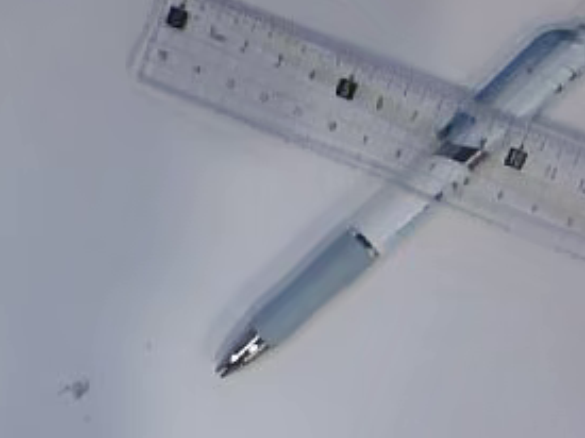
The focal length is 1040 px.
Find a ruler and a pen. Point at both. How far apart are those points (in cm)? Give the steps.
Ruler: pixel (554, 183), depth ≈ 28.7 cm
Pen: pixel (554, 60), depth ≈ 28.5 cm
Difference across the image ≈ 3.3 cm
Depth difference = 28.7 - 28.5 = 0.2 cm
Straight-line distance = √(difference across the image² + depth difference²) = √(3.3² + 0.2²) = 3.3 cm
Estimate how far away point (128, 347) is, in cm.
29.7
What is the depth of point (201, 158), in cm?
29.0
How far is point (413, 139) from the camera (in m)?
0.286
